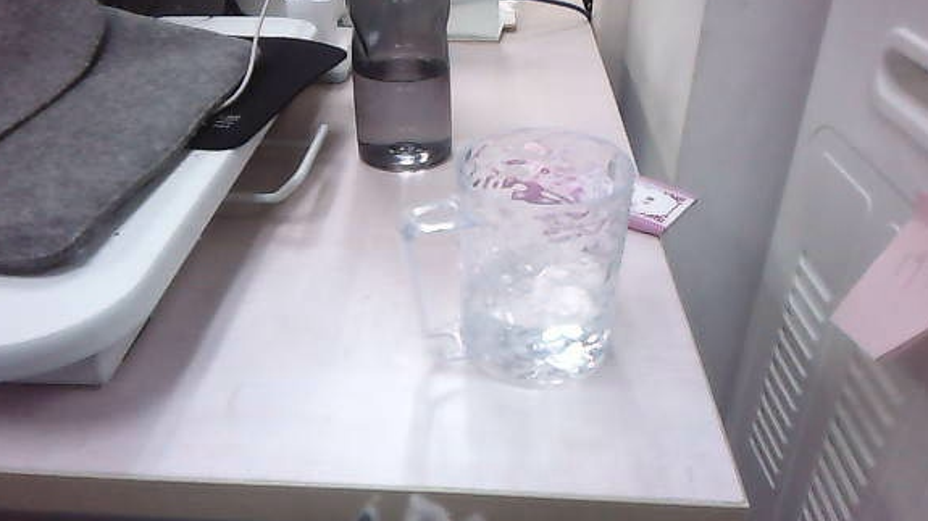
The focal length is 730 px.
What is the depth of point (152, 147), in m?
0.397
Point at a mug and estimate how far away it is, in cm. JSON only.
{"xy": [544, 254], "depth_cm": 29.8}
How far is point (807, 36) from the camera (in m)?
0.482
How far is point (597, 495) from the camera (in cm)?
28.9
